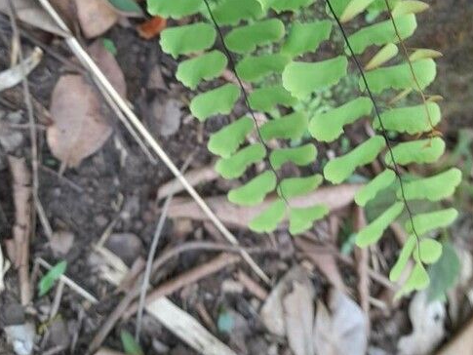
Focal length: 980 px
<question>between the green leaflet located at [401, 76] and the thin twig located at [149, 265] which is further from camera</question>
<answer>the thin twig</answer>
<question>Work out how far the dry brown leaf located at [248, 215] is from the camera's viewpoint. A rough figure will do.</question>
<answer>34 cm</answer>
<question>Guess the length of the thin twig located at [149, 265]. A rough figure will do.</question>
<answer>5 cm</answer>
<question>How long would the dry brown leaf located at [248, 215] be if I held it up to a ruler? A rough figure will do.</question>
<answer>6 cm</answer>
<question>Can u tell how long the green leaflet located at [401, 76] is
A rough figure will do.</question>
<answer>2 cm</answer>
